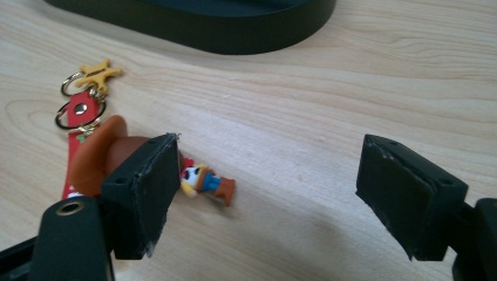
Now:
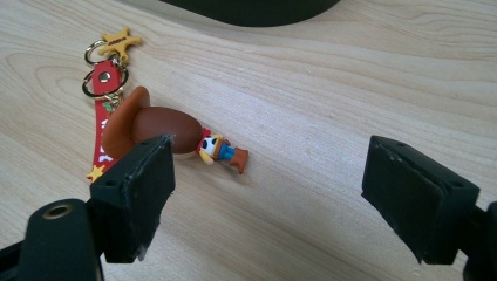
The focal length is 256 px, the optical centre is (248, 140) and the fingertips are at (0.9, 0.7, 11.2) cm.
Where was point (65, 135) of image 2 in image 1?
[32, 172]
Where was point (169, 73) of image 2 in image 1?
[150, 102]
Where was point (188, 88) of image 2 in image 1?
[169, 117]
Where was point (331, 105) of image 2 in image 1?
[320, 129]
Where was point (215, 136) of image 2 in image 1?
[198, 166]
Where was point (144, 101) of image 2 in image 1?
[121, 130]
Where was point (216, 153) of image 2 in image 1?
[199, 184]
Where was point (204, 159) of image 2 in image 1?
[186, 191]
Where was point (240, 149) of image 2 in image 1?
[226, 178]
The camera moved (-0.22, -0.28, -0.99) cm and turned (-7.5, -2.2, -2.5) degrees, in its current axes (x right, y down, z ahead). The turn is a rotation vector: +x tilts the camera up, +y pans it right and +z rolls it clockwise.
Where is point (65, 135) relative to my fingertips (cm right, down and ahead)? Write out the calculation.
In image 1: (32, 172)
Lens distortion: small
Corrected for the turn = (32, 172) rotated by (7.5, 2.2, 2.5) degrees = (49, 129)
Disparity in x = 49 - 65 = -16 px
Pixels from centre = 49 - 248 = -199 px
Depth = (focal length · move right - pixels from centre · move ahead) / disparity = (256 · (-0.22) - (-199) · (-0.99)) / (-16) = (-56.32 - 197.01) / (-16) = -253.33 / (-16) = 15.8 cm
Right of the camera = (x - centre x) · depth / focal length = (65 - 248) · 15.8 / 256 = -11.3 cm
Down from the camera = (y - centre y) · depth / focal length = (135 - 140) · 15.8 / 256 = -0.3 cm
From the fingertips = (right, down, depth) - fingertips = (-11.3, -0.3, 15.8) - (0.9, 0.7, 11.2) = (-12.2, -1.0, 4.6) cm
Between the fingers? no
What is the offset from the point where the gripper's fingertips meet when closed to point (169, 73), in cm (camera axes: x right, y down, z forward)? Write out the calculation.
In image 1: (150, 102)
Lens distortion: small
Corrected for the turn = (150, 102) rotated by (7.5, 2.2, 2.5) degrees = (161, 64)
Disparity in y = 64 - 73 = -9 px, too small to triangulate
Depth ≈ 16.9 cm
Right of the camera = (x - centre x) · depth / focal length = (169 - 248) · 16.9 / 256 = -5.2 cm
Down from the camera = (y - centre y) · depth / focal length = (73 - 140) · 16.9 / 256 = -4.4 cm
From the fingertips = (right, down, depth) - fingertips = (-5.2, -4.4, 16.9) - (0.9, 0.7, 11.2) = (-6.1, -5.1, 5.7) cm
Between the fingers? no
